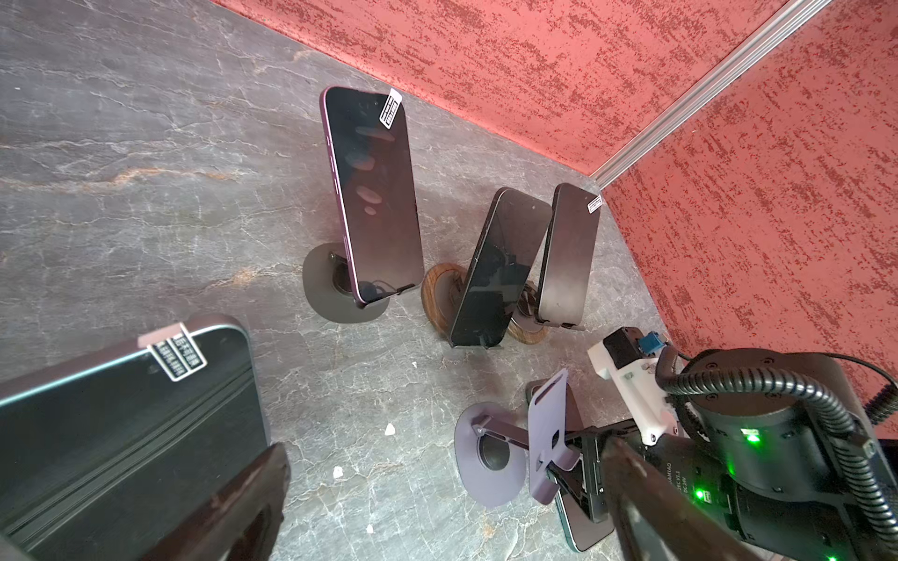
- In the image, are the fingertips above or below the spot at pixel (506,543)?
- above
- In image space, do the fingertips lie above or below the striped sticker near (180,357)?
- below
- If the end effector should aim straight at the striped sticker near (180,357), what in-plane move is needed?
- 87 mm left / 18 mm up
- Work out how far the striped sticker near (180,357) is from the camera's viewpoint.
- about 105 mm
